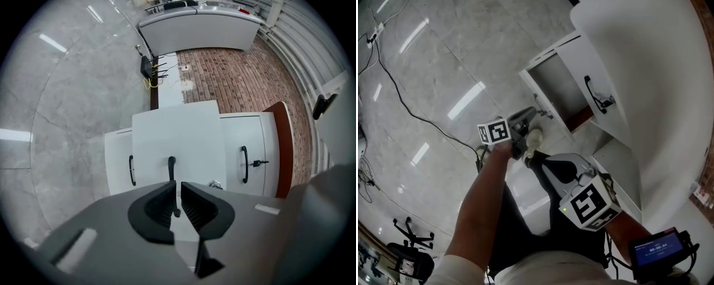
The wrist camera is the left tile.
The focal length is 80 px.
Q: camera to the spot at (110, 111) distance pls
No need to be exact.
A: Around 391 mm.
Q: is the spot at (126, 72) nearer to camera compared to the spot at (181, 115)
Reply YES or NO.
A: NO.
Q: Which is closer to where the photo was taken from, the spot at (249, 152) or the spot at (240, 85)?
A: The spot at (249, 152) is closest.
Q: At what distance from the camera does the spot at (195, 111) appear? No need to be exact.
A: 147 mm from the camera.
